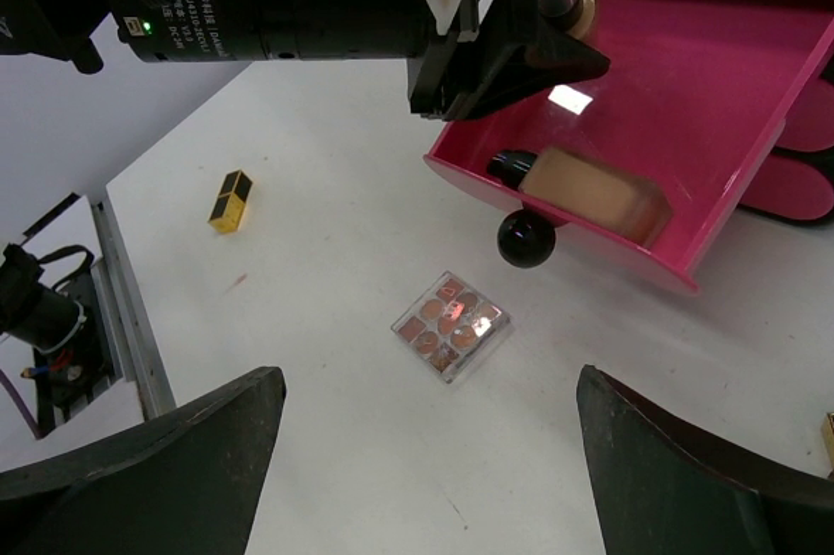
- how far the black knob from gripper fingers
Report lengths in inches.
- about 6.0 inches
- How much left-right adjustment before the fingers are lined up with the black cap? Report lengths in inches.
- right 1.5 inches
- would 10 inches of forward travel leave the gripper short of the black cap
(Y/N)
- N
